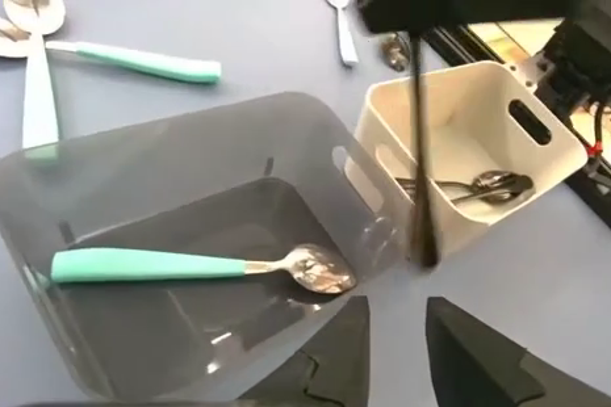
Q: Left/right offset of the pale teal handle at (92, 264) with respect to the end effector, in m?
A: The left/right gap between the gripper fingers and the pale teal handle at (92, 264) measures 0.169 m to the left.
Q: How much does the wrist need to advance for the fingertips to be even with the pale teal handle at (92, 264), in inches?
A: Measured along the approach axis, the fingertips are short of the pale teal handle at (92, 264) by 5.2 in.
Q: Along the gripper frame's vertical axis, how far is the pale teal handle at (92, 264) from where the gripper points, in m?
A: In the gripper frame, the vertical correction needed to align with the pale teal handle at (92, 264) is 0.043 m down.
